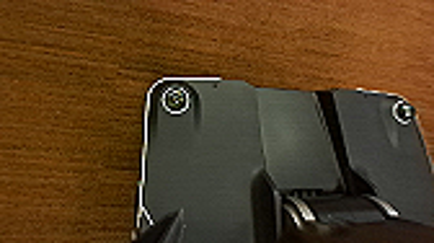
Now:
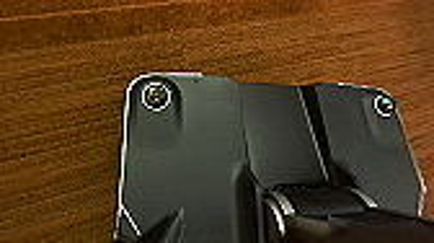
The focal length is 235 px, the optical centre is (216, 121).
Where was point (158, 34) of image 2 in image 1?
[222, 27]
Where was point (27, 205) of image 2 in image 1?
[62, 132]
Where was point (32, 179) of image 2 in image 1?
[75, 112]
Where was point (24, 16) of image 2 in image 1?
out of view
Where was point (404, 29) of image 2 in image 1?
out of view
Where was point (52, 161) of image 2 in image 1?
[96, 103]
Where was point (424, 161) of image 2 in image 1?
out of view
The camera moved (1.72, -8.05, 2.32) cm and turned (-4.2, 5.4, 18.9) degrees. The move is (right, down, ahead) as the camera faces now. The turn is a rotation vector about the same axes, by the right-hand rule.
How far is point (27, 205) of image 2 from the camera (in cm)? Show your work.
In image 1: (62, 132)
Lens distortion: small
With the camera's turn undone = (62, 132) rotated by (4.2, -5.4, -18.9) degrees = (40, 171)
Parallax in y = 171 − 205 = -34 px
Pixels from centre = 171 − 121 = 50 px
Depth = (focal length × move down − pixels from centre × move ahead) ÷ parallax = (235 × (-8.05) − 50 × 2.32) ÷ (-34) = (-1891.75 − 116) ÷ (-34) = -2007.75 ÷ (-34) = 59.1 cm
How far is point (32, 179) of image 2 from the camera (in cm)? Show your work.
In image 1: (75, 112)
Lens distortion: small
With the camera's turn undone = (75, 112) rotated by (4.2, -5.4, -18.9) degrees = (46, 147)
Parallax in y = 147 − 179 = -32 px
Pixels from centre = 147 − 121 = 26 px
Depth = (focal length × move down − pixels from centre × move ahead) ÷ parallax = (235 × (-8.05) − 26 × 2.32) ÷ (-32) = (-1891.75 − 60.32) ÷ (-32) = -1952.07 ÷ (-32) = 61.0 cm
